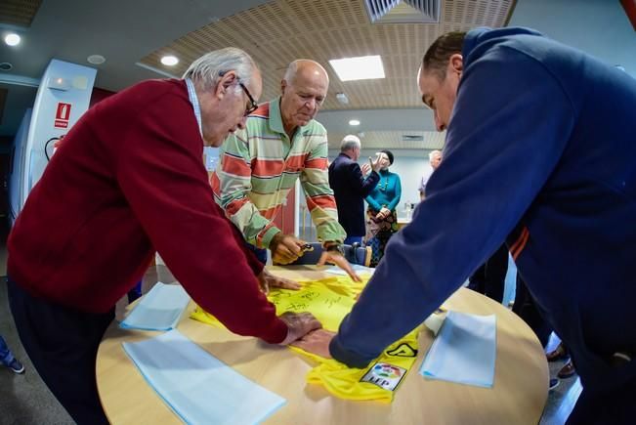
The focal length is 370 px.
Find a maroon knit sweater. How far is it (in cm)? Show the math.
Pixel: (137, 215)
Opposite edges: (55, 154), (285, 328)
Span in the image = √((285 − 55)² + (328 − 154)²) = 288 px
Real span ≈ 61.5 cm
Depth = focal length × real span / span in the image = 370 × 61.5 / 288 = 79.0 cm
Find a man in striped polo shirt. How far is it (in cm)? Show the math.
Pixel: (279, 167)
Opposite edges: (275, 261), (293, 62)
Span in the image = √((293 − 275)² + (261 − 62)²) = 200 px
Real span ≈ 85.7 cm
Depth = focal length × real span / span in the image = 370 × 85.7 / 200 = 158.5 cm
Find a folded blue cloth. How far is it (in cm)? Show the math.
Pixel: (463, 351)
Opposite edges: (439, 378), (493, 315)
Span in the image = √((493 − 439)² + (378 − 315)²) = 83 px
Real span ≈ 19.5 cm
Depth = focal length × real span / span in the image = 370 × 19.5 / 83 = 86.9 cm
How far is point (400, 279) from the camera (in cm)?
55.2
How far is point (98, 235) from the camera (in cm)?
80.5
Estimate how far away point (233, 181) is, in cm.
143.8
